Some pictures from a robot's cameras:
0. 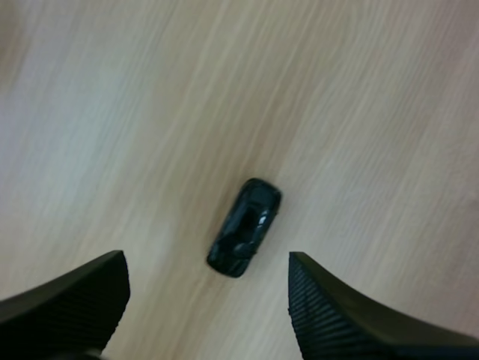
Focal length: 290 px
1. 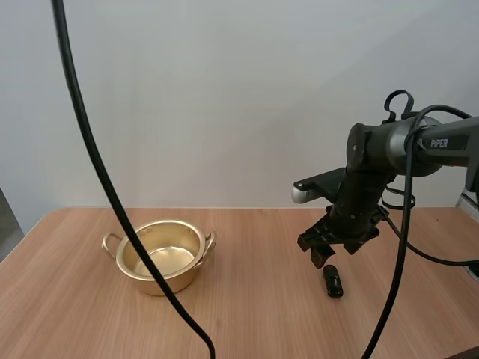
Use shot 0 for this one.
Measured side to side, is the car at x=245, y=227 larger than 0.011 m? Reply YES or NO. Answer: YES
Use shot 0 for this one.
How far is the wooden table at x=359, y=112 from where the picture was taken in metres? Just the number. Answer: 0.199
